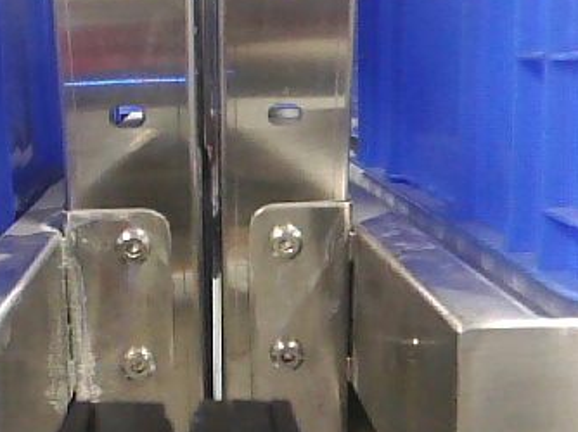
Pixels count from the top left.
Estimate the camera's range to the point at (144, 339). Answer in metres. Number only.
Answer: 0.336
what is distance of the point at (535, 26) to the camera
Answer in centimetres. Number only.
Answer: 31.9
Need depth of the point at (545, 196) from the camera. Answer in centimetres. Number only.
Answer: 31.1
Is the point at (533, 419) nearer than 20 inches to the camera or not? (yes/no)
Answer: Yes
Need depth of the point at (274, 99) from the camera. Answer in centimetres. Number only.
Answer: 31.7
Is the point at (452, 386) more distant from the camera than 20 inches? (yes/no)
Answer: No
